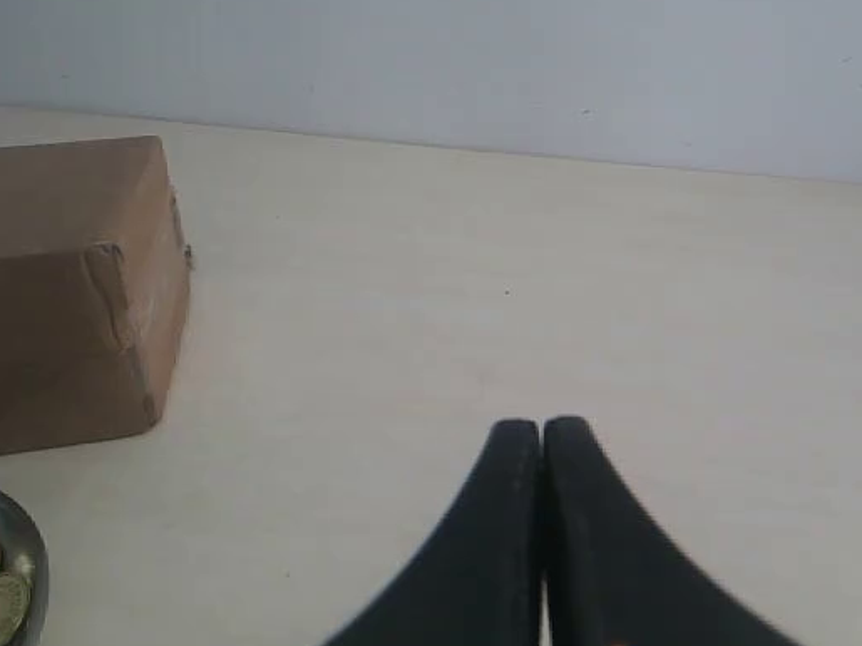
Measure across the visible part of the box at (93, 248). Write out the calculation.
Physical size ≈ 15.8 cm
Edges: (93, 141), (93, 440)
Apparent size = 440 - 141 = 299 px
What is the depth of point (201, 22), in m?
0.71
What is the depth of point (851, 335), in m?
0.48
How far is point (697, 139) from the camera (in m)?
0.67
